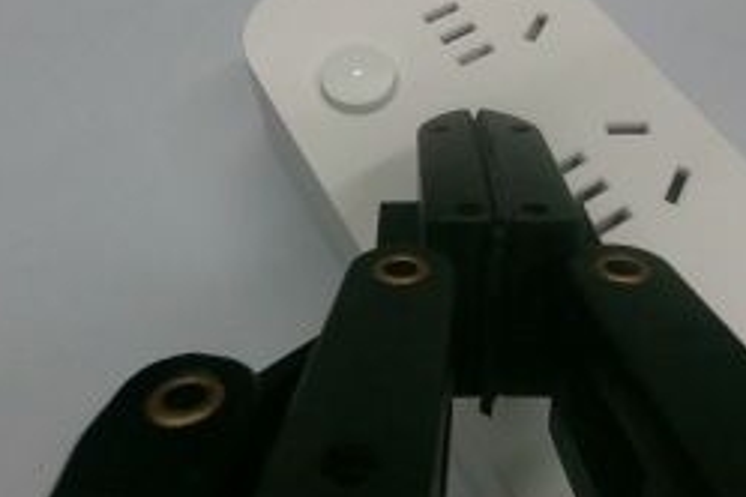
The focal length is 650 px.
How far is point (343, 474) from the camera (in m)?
0.052
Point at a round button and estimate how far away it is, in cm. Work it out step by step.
Location: (361, 73)
Endpoints: (322, 79), (396, 79)
Apparent size = 396 − 322 = 74 px
Physical size ≈ 1.4 cm
Distance from the camera = focal length × physical size ÷ apparent size = 650 × 1.4 ÷ 74 = 12.3 cm
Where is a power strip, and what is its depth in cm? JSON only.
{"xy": [444, 22], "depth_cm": 13.3}
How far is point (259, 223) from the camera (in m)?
0.146
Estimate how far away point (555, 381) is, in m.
0.082
